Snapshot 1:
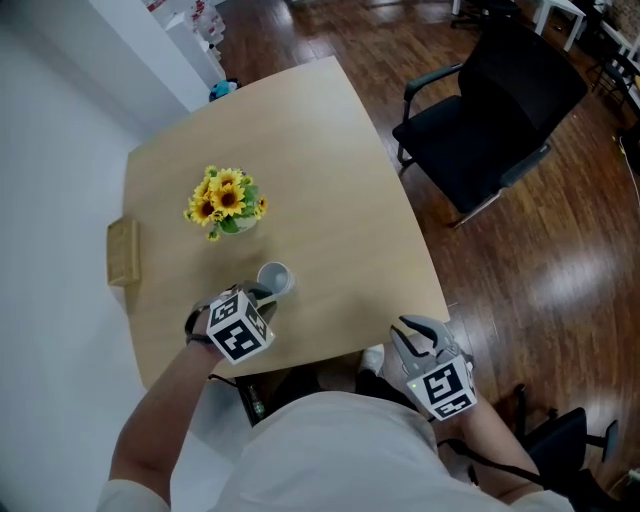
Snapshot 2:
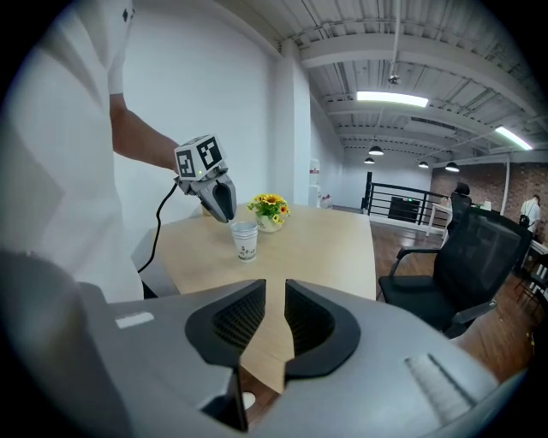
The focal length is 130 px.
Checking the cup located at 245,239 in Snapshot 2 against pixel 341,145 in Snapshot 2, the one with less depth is the cup located at 245,239 in Snapshot 2.
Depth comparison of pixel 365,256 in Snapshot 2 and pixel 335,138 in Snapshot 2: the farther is pixel 335,138 in Snapshot 2.
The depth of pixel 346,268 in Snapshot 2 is 337 millimeters.
